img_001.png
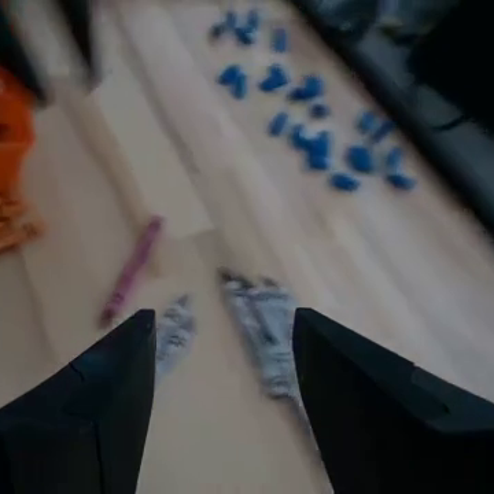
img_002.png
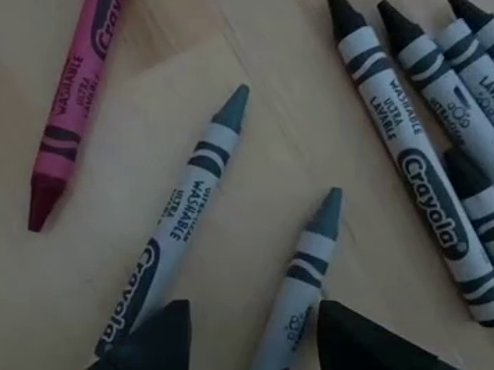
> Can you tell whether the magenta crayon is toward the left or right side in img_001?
Left.
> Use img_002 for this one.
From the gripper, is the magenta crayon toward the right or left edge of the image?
Left.
